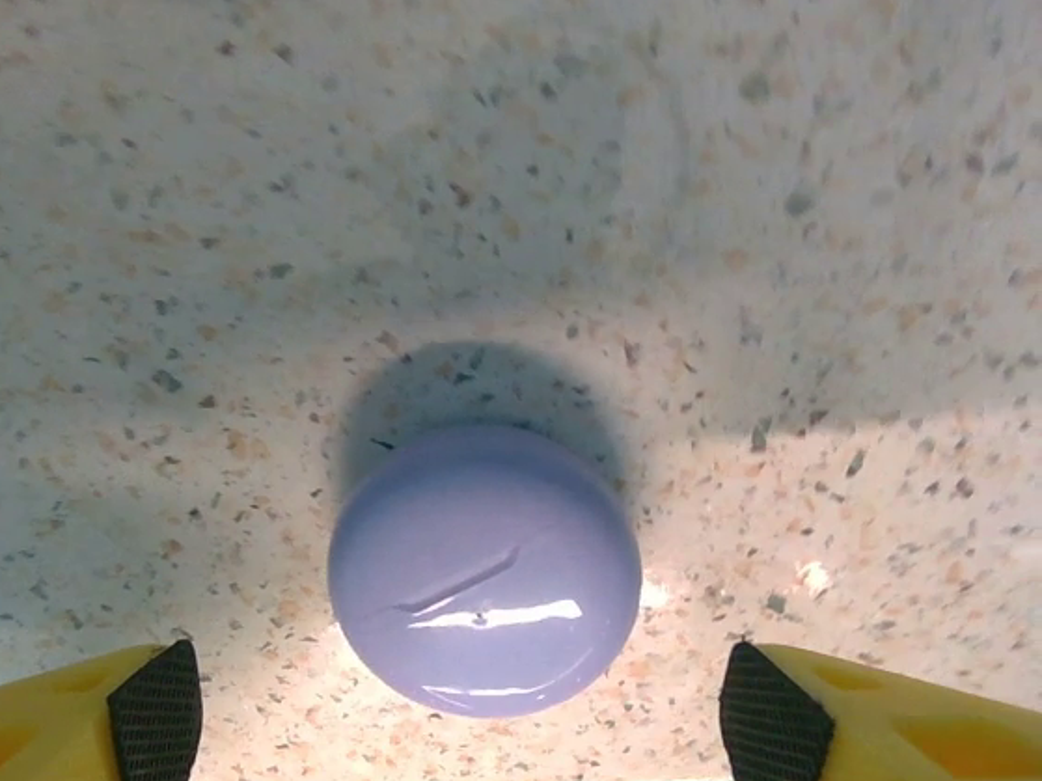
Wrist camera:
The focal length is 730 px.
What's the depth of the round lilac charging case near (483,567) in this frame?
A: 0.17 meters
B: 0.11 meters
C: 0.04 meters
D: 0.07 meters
B
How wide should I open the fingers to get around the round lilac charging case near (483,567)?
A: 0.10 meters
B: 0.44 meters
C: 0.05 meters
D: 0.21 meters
C
